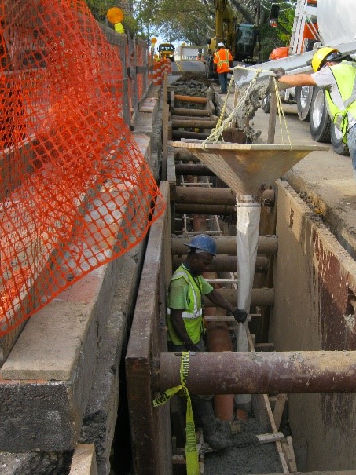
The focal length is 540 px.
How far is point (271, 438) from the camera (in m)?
5.367
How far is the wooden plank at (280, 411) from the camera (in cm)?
584.4
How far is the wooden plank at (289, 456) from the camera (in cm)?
521.5
